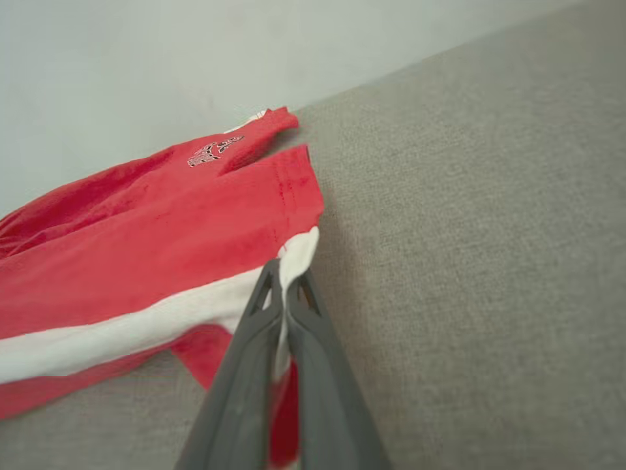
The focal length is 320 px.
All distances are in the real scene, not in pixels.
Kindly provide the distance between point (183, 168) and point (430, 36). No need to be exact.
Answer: 35 centimetres
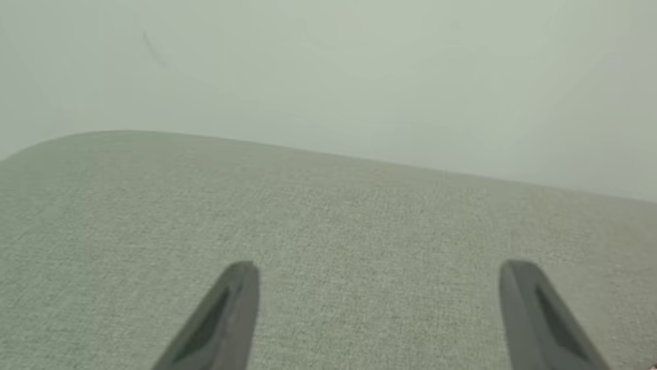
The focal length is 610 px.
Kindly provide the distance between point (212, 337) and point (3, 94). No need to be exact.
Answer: 71 centimetres
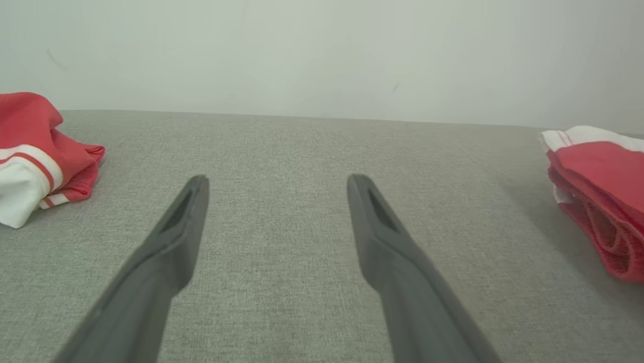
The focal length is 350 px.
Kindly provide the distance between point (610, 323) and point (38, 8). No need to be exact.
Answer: 75 centimetres
